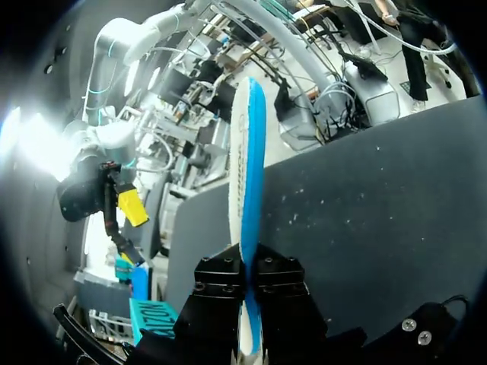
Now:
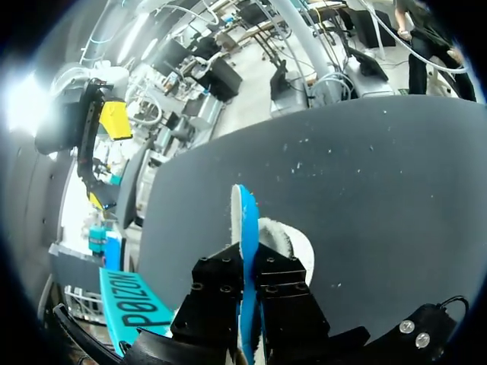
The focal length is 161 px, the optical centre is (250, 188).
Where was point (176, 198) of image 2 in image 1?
[197, 238]
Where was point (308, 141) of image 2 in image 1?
[303, 192]
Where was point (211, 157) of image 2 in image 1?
[222, 203]
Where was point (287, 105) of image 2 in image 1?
[294, 125]
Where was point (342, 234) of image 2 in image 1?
[332, 281]
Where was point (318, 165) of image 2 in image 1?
[312, 217]
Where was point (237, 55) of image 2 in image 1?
[240, 75]
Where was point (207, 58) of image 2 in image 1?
[212, 81]
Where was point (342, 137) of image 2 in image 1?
[335, 185]
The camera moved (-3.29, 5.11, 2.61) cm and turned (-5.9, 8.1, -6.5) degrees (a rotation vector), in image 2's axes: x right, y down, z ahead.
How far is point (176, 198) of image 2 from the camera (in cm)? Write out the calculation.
Match in image 1: (197, 238)
Lens distortion: too large to triangulate
Depth: about 36.2 cm
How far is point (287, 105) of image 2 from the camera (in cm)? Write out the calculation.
Match in image 1: (294, 125)
Lens distortion: too large to triangulate
Depth: about 84.1 cm
